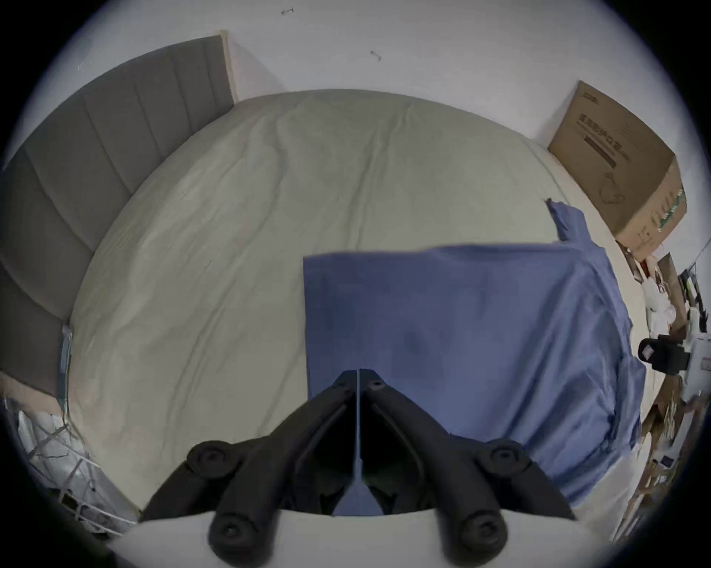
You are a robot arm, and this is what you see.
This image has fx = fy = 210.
camera to the spot at x=254, y=137 distance pls
Use cm. A rough figure will do. Tell me briefly. Somewhere near 33 centimeters.
camera to the spot at x=263, y=399 distance pls
Use cm. A rough figure will do. Tell me briefly. Somewhere near 13 centimeters.
camera to the spot at x=312, y=153 distance pls
Use cm. A rough figure will do. Tell me briefly. Somewhere near 29 centimeters.
camera to the spot at x=426, y=423 distance pls
Use cm. A rough figure will do. Tell me briefly. Somewhere near 6 centimeters.
